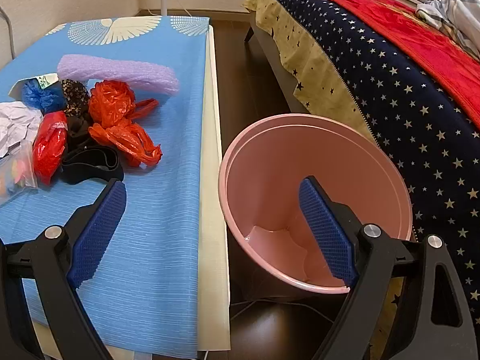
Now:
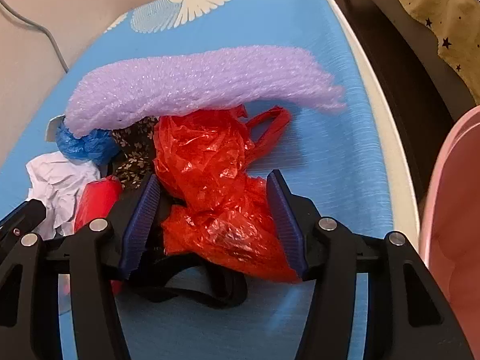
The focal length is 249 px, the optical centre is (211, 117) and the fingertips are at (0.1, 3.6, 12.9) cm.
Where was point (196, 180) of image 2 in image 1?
[108, 108]
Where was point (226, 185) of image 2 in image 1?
[120, 114]
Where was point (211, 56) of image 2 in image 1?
[124, 62]
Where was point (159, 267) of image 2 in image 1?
[81, 156]
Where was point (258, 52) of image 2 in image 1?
[147, 65]
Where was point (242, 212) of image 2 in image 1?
[126, 129]
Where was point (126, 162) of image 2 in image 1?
[68, 109]
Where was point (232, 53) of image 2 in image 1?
[134, 63]
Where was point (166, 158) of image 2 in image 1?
[97, 96]
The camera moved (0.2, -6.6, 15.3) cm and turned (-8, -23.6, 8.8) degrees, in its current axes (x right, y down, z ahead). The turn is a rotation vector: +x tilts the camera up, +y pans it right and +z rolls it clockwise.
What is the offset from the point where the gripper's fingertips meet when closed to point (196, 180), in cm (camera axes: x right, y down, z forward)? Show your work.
Match in image 1: (108, 108)
Lens distortion: small
Corrected for the turn = (108, 108) rotated by (8, 23.6, -8.8) degrees = (212, 82)
Shift in y = 82 - 180 = -98 px
Pixels from centre = 82 - 117 = -35 px
Depth = (focal length * move down - pixels from centre * move ahead) / shift = (249 * (-6.6) - (-35) * 15.3) / (-98) = (-1643.4 - (-535.5)) / (-98) = -1107.9 / (-98) = 11.3 cm
Right of the camera = (x - centre x) * depth / focal length = (196 - 211) * 11.3 / 249 = -0.7 cm
Down from the camera = (y - centre y) * depth / focal length = (180 - 117) * 11.3 / 249 = 2.9 cm
From the fingertips = (right, down, depth) - fingertips = (-0.7, 2.9, 11.3) - (0.1, 3.6, 12.9) = (-0.8, -0.7, -1.6) cm
Is that point where the fingertips would close? maybe
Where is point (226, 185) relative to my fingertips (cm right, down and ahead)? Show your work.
Match in image 1: (120, 114)
Lens distortion: small
Corrected for the turn = (120, 114) rotated by (8, 23.6, -8.8) degrees = (224, 85)
Shift in y = 85 - 185 = -100 px
Pixels from centre = 85 - 117 = -32 px
Depth = (focal length * move down - pixels from centre * move ahead) / shift = (249 * (-6.6) - (-32) * 15.3) / (-100) = (-1643.4 - (-489.6)) / (-100) = -1153.8 / (-100) = 11.5 cm
Right of the camera = (x - centre x) * depth / focal length = (226 - 211) * 11.5 / 249 = 0.7 cm
Down from the camera = (y - centre y) * depth / focal length = (185 - 117) * 11.5 / 249 = 3.1 cm
From the fingertips = (right, down, depth) - fingertips = (0.7, 3.1, 11.5) - (0.1, 3.6, 12.9) = (0.6, -0.5, -1.4) cm
Is that point where the fingertips would close? yes
